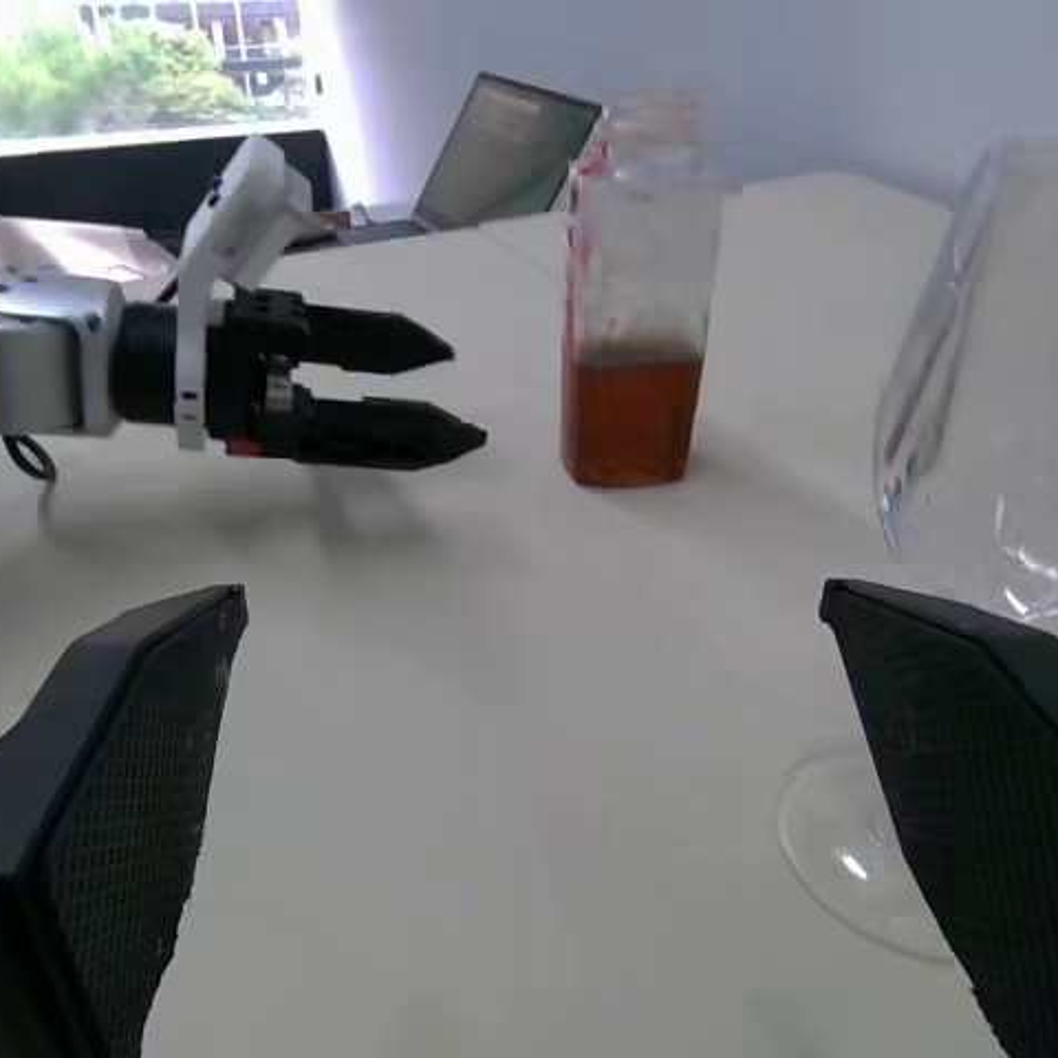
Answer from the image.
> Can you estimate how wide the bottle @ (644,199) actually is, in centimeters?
6 centimeters.
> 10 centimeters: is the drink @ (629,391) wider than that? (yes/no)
No.
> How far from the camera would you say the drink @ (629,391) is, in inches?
15 inches.
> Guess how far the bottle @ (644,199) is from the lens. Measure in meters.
0.34 meters.
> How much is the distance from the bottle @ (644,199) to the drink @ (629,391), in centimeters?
8 centimeters.
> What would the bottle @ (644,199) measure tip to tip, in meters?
0.17 meters.
